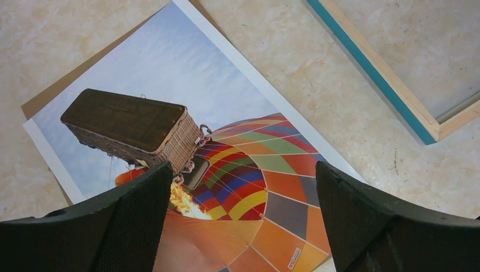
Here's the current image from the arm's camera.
the brown cardboard board seen at (35, 104) left-right relation to gripper = Left
gripper advance to level with the brown cardboard board seen at (35, 104) = 7.2 in
